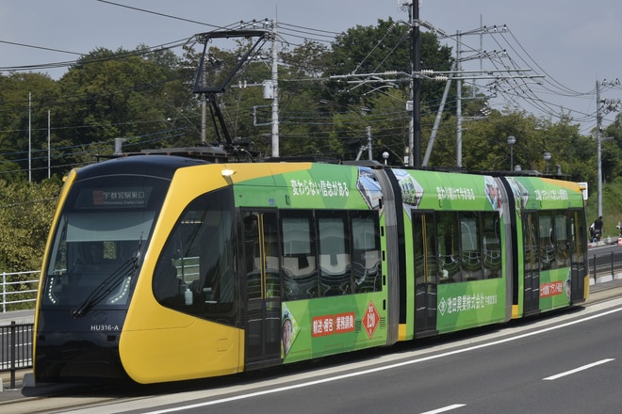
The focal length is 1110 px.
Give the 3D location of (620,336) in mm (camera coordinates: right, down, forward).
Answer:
(6167, 2581, 22094)

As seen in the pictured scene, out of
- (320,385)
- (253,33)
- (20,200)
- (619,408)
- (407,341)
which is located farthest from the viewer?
(20,200)

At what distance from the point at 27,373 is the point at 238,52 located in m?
45.7

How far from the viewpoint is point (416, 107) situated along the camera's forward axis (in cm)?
3297

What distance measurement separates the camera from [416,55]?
110ft

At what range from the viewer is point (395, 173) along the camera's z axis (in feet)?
65.8

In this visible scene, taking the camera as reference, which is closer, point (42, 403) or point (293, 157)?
point (42, 403)

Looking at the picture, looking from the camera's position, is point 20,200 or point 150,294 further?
point 20,200

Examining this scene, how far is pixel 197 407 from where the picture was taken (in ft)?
42.6

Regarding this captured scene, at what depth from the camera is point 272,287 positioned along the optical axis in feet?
52.5

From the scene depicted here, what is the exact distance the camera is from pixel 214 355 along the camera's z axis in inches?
583

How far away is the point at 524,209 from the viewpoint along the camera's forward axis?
2503cm

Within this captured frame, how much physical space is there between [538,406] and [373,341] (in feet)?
18.9

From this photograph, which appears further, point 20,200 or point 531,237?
point 20,200

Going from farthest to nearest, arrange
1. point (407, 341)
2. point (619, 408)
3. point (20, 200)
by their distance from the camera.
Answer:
point (20, 200), point (407, 341), point (619, 408)

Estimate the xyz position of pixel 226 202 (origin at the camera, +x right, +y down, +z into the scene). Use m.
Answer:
(-1.16, -0.06, 15.31)

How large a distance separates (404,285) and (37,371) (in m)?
7.46

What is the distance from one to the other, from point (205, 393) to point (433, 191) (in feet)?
26.2

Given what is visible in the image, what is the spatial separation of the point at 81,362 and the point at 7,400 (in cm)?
140

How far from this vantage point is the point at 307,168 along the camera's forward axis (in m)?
17.5

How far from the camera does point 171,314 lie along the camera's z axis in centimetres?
1434

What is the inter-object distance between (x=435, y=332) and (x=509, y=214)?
14.7 feet

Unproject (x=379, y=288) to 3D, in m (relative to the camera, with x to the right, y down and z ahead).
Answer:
(1.16, 1.38, 18.77)
